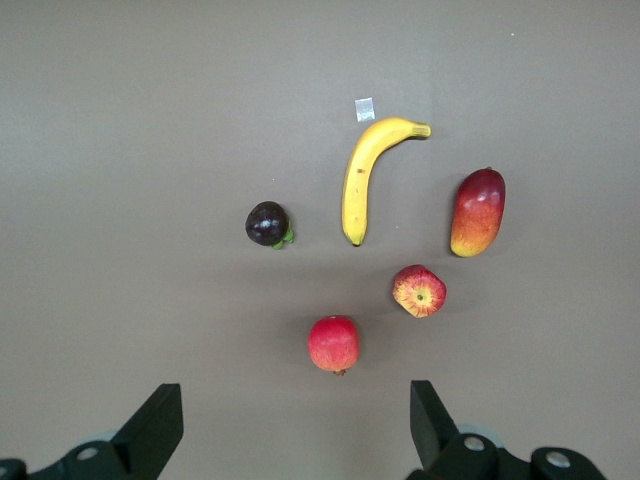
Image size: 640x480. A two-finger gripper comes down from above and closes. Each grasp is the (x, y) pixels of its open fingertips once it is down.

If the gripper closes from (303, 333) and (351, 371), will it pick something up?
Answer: Yes

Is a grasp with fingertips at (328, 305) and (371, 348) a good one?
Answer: No

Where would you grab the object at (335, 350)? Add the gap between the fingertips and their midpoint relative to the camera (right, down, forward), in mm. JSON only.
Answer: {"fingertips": [[303, 338], [364, 346]], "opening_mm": 90, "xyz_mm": [16, 143, 564]}

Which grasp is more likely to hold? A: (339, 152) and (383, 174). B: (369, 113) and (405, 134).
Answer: A

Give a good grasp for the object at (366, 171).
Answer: [[342, 158], [377, 179]]

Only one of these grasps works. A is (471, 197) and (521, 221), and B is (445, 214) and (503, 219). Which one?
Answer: B

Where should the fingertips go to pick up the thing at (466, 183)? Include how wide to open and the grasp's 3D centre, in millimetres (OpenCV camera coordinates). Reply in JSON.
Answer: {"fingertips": [[446, 209], [505, 215]], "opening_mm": 80, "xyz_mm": [208, -43, 527]}

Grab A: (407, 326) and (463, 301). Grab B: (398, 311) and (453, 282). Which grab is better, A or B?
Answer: B

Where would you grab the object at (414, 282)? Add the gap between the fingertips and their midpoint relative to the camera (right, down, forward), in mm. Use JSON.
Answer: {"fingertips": [[389, 302], [446, 273]], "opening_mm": 88, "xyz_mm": [133, 61, 545]}

